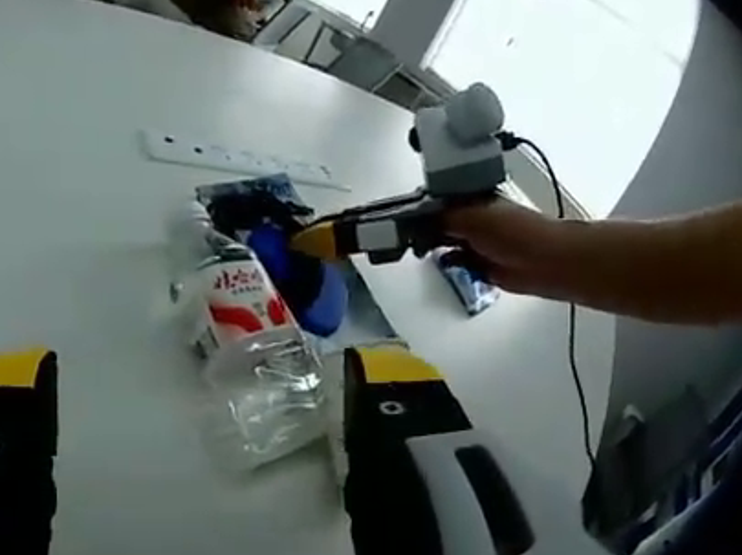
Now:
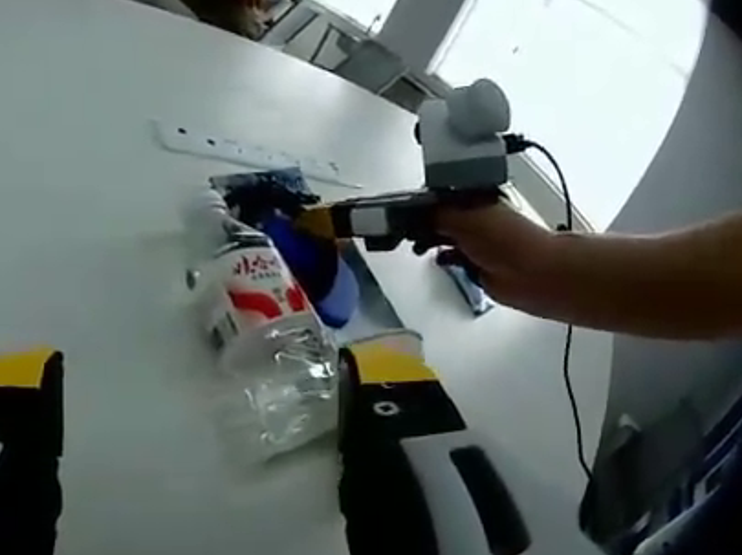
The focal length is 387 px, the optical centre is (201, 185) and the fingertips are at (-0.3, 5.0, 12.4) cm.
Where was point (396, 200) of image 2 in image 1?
[403, 210]
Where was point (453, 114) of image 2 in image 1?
[451, 119]
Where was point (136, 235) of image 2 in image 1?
[123, 245]
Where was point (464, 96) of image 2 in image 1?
[462, 101]
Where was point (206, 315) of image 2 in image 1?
[189, 328]
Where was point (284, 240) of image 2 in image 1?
[269, 250]
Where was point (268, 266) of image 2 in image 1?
[249, 280]
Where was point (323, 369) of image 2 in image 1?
[305, 381]
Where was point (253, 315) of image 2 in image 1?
[233, 330]
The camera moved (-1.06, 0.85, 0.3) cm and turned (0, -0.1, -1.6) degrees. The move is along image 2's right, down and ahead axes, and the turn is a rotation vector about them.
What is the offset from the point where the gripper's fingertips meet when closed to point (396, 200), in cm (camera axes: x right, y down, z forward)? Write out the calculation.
Same point in image 1: (403, 210)
Lens distortion: too large to triangulate
Estimated depth ≈ 24.5 cm
Right of the camera ≈ 13.6 cm
Down from the camera ≈ 1.1 cm
Offset = (right, down, depth) - fingertips = (13.6, 1.1, 24.5) - (-0.3, 5.0, 12.4) = (13.9, -3.9, 12.1) cm
Between the fingers? no
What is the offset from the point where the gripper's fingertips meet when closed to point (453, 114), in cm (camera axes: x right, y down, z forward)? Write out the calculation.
Same point in image 1: (451, 119)
Lens distortion: too large to triangulate
Estimated depth ≈ 21.9 cm
Right of the camera ≈ 17.1 cm
Down from the camera ≈ -4.8 cm
Offset = (right, down, depth) - fingertips = (17.1, -4.8, 21.9) - (-0.3, 5.0, 12.4) = (17.4, -9.8, 9.5) cm
Between the fingers? no
